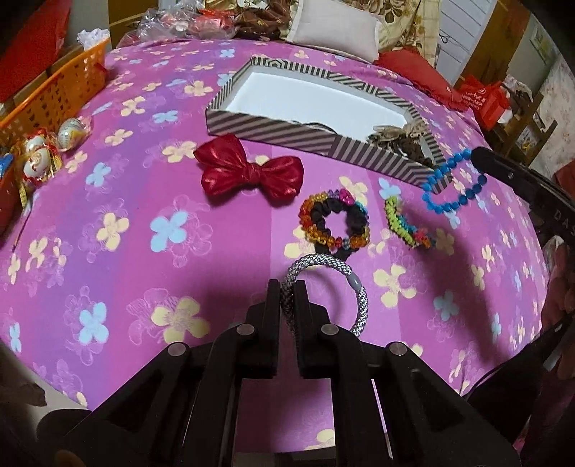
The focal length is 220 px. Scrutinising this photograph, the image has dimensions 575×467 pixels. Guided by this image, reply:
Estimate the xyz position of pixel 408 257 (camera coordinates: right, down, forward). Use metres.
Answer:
(0.127, 0.022, 0.202)

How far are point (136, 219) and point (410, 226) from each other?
0.274 metres

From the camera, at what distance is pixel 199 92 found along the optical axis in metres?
0.282

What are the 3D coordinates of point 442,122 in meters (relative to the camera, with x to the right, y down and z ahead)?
(0.443, -0.316, 0.443)

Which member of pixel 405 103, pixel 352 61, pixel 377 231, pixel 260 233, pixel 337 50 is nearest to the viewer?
pixel 260 233

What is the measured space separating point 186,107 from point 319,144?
0.202 metres

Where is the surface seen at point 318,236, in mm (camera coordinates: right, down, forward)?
(29, 1, 182)

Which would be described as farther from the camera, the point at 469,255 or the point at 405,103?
the point at 405,103

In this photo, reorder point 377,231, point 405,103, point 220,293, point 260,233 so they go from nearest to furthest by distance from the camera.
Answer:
point 220,293 < point 260,233 < point 377,231 < point 405,103

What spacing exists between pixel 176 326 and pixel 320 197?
16.8 centimetres

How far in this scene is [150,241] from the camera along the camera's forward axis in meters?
0.164

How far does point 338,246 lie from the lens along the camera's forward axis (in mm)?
177

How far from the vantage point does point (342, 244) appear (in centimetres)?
17.8

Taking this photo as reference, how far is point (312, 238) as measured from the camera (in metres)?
0.183

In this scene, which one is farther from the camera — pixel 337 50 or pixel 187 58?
pixel 337 50

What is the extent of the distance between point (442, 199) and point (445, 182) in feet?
0.113

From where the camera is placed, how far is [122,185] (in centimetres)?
18.4

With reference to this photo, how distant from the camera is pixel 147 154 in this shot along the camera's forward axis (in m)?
0.208

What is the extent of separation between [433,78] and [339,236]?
88.8 cm

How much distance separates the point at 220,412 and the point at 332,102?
39.8cm

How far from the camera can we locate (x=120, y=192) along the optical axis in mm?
181

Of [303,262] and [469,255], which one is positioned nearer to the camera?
[303,262]

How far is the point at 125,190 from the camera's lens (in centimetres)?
18.2
